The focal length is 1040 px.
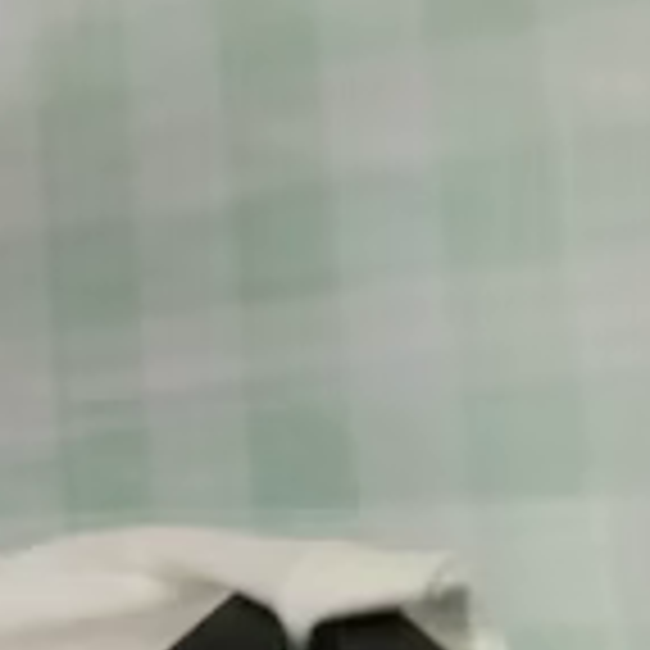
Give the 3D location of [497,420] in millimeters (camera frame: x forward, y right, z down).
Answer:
(358, 59, 33)

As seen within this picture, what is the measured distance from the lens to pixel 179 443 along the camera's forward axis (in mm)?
387

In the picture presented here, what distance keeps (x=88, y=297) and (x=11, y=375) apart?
4.4cm

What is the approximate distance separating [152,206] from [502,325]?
0.145 metres

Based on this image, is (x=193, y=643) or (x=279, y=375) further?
(x=279, y=375)

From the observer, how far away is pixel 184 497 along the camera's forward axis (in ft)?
1.259

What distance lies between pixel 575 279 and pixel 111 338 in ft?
0.575

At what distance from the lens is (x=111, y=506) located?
392 mm

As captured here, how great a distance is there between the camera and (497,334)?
36.4 centimetres

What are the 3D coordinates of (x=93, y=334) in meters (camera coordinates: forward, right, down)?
(0.407, -0.091, 0.004)

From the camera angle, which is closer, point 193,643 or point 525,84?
point 193,643

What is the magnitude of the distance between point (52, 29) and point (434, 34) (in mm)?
159

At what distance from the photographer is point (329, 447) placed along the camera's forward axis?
1.218 feet

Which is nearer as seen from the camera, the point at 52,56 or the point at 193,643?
the point at 193,643

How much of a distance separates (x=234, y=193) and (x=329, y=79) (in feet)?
0.181

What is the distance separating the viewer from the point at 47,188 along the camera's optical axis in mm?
424

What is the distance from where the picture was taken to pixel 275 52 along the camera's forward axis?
1.316ft

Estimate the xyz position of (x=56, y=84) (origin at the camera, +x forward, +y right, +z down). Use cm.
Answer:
(42.6, -10.9, -9.8)

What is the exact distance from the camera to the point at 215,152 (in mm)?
404

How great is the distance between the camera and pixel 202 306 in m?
0.397

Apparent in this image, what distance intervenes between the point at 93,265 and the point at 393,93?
135mm
